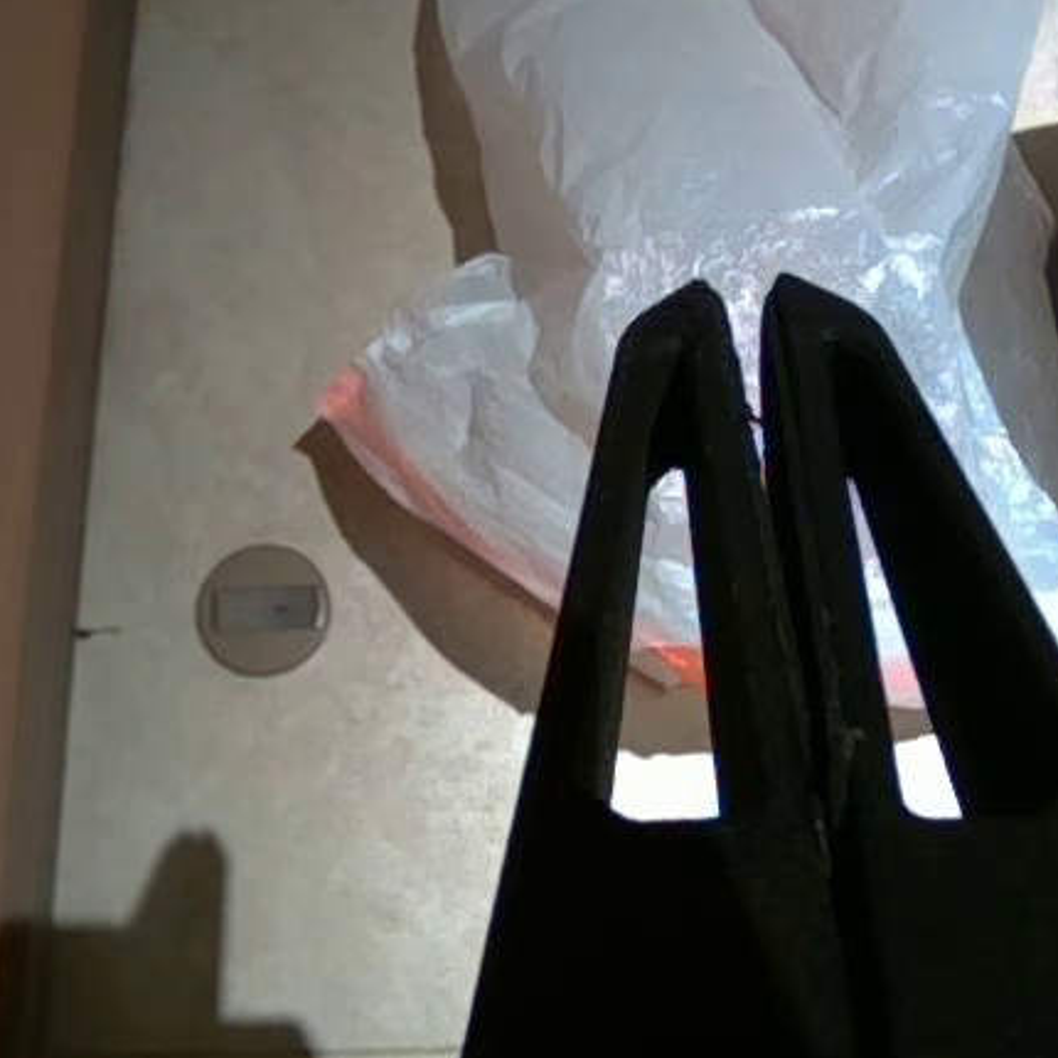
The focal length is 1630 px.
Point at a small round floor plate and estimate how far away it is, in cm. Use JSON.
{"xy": [269, 591], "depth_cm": 77.1}
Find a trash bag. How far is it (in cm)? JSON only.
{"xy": [739, 111], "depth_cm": 62.8}
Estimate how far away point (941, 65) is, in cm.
65.8
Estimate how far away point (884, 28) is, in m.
0.68
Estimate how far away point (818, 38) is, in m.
0.70
